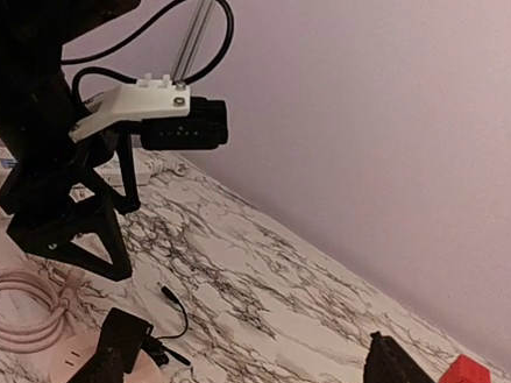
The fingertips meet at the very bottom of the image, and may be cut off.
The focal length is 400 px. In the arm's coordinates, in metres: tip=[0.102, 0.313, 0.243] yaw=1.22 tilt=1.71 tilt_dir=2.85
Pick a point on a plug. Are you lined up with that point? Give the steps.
Plug: pixel (132, 335)
Spot straight below the gripper: below the image
Offset right in the image ≈ -0.027 m
Offset up in the image ≈ 0.167 m
Image right, in the arm's axes = (cos(yaw), sin(yaw)) = (cos(1.22), sin(1.22)) = (0.344, 0.939)
Image up, in the arm's axes = (-sin(yaw), cos(yaw)) = (-0.939, 0.344)
Move = offset right × image right + offset up × image up = -0.027 × (0.344, 0.939) + 0.167 × (-0.939, 0.344) = (-0.166, 0.032) m
Goal = tip + move = (0.102, 0.313) + (-0.166, 0.032) = (-0.064, 0.345) m
Length of the move = √((-0.166)² + 0.032²) = 0.169 m
Lined up (within 0.02 m)? 0.169 ≥ 0.02, so no
